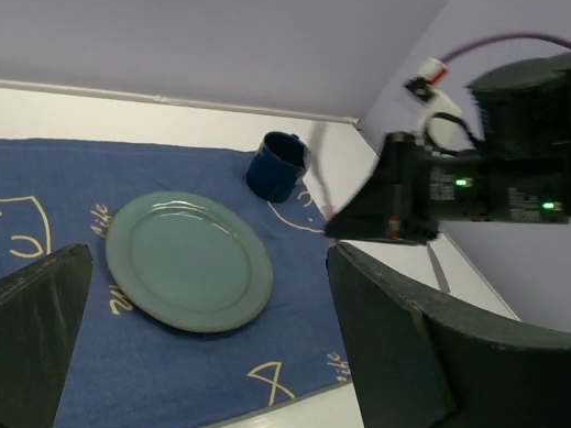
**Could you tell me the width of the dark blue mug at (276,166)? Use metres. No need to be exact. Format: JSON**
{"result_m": 0.08}

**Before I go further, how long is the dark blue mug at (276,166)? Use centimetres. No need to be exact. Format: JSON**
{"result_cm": 12}

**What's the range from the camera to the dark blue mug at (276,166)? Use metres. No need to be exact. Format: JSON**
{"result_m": 0.67}

